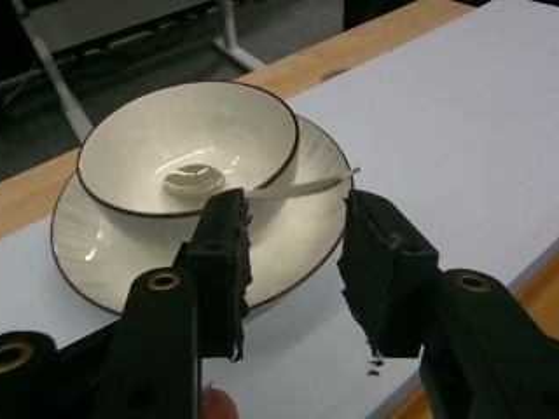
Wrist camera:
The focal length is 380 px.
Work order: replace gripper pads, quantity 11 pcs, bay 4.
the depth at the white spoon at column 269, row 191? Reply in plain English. The white spoon at column 269, row 191 appears at a camera distance of 17.2 centimeters.
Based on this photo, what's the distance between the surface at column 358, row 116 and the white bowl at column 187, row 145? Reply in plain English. The distance from the surface at column 358, row 116 to the white bowl at column 187, row 145 is 15.3 centimeters.
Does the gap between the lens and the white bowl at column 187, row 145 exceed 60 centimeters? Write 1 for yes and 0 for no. 0
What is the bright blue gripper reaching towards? The gripper is black, not bright blue, and it is reaching towards the handle of a spoon.
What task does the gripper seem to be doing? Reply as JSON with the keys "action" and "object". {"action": "grasping or releasing", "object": "spoon"}
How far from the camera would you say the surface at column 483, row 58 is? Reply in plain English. The surface at column 483, row 58 sits 37.3 centimeters from the camera.
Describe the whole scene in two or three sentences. A black gripper with worn, ragged pads is held open around the handle of a spoon that rests in a cream bowl. The bowl sits on a matching plate with a dark rim, on a white surface over a wooden table. Table legs and a dark carpeted floor are visible in the background.
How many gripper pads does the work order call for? 11 pcs
